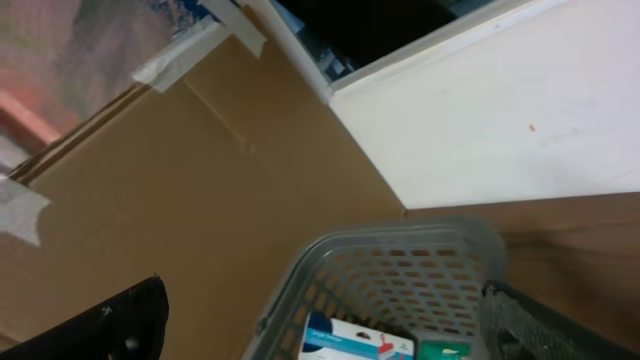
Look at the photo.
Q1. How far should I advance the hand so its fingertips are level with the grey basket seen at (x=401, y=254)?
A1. 28.1 cm.

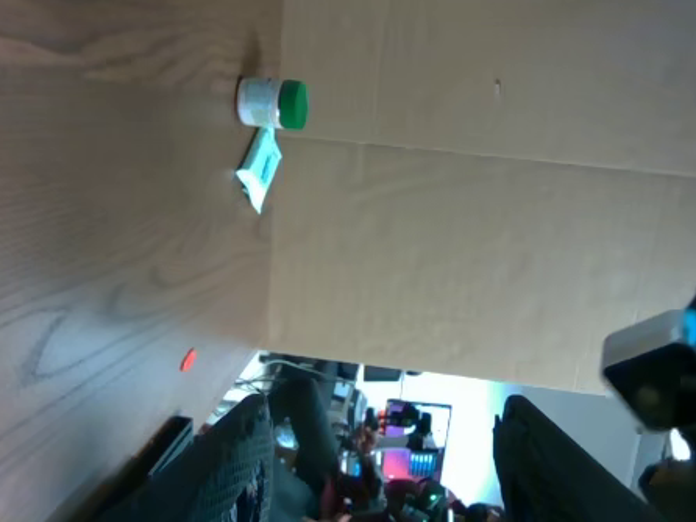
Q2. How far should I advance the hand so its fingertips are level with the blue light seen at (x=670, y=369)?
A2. 9.2 cm.

